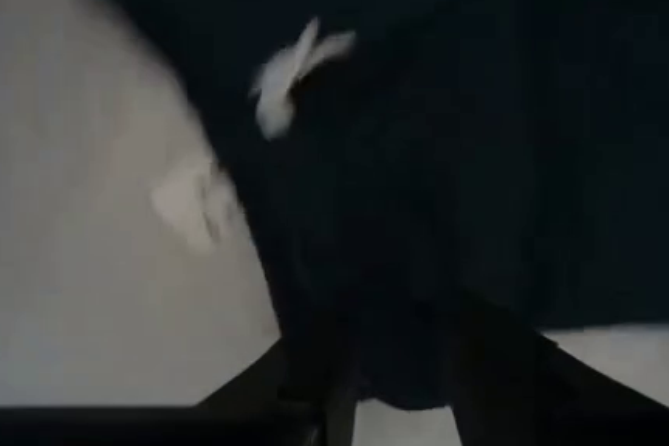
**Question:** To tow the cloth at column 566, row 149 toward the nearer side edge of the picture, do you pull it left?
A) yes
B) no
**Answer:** B) no

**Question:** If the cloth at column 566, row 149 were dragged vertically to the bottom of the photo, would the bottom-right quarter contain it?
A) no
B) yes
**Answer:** B) yes

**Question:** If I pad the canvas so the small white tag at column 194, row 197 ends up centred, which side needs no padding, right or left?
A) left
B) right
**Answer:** B) right

